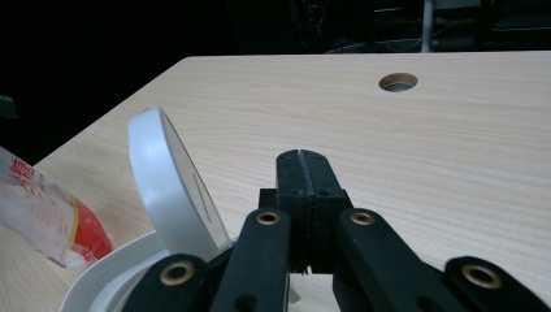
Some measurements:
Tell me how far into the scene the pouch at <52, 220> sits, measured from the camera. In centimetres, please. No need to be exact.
24 cm
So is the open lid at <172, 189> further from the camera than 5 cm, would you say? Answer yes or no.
yes
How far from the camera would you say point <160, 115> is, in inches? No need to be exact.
4 in
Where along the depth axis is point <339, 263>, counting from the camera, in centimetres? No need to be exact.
8 cm
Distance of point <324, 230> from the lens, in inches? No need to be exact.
3 in
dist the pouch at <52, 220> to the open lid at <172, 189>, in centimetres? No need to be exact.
23 cm
